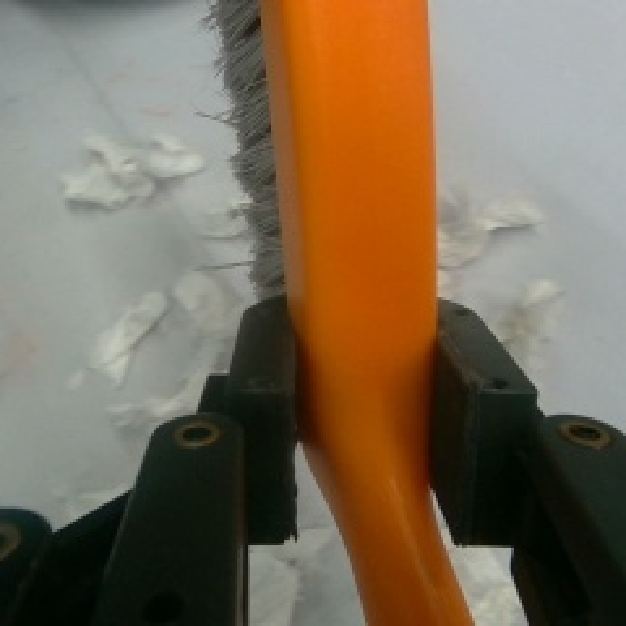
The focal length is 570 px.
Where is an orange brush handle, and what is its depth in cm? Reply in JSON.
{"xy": [348, 71], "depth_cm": 7.9}
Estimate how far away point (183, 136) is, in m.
0.291
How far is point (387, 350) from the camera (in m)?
0.087
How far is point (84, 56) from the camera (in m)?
0.324
